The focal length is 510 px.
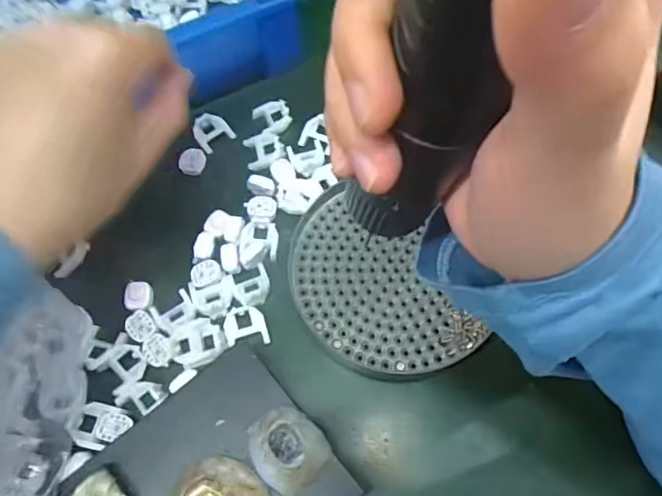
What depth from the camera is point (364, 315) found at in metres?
0.270

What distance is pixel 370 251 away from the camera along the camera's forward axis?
285mm

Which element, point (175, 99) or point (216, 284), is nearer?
point (175, 99)

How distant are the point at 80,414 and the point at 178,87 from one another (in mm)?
175

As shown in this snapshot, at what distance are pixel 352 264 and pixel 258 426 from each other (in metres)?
0.098

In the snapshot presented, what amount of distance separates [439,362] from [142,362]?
0.154 meters

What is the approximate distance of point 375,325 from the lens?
268mm

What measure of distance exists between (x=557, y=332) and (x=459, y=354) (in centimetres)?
10.2

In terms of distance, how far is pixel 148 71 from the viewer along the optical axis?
227 millimetres

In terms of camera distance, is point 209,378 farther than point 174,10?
No

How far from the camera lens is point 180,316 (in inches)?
11.05

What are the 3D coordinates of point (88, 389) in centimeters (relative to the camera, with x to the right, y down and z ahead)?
(-12.8, 7.5, 27.0)

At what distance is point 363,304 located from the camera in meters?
0.273

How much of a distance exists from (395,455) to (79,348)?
0.568 feet

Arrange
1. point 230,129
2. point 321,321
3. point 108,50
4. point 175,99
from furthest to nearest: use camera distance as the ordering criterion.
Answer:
1. point 230,129
2. point 321,321
3. point 175,99
4. point 108,50

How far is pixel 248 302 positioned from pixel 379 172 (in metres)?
0.157

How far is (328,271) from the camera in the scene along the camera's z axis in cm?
28.1

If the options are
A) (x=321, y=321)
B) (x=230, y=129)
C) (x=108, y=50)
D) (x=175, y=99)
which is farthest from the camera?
(x=230, y=129)

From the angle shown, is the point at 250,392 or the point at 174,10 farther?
the point at 174,10

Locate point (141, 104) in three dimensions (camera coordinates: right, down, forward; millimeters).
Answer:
(-82, -62, 221)

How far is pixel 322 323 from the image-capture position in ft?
0.881

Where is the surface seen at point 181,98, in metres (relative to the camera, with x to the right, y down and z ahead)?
(-0.073, -0.073, 0.249)

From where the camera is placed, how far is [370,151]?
137 mm
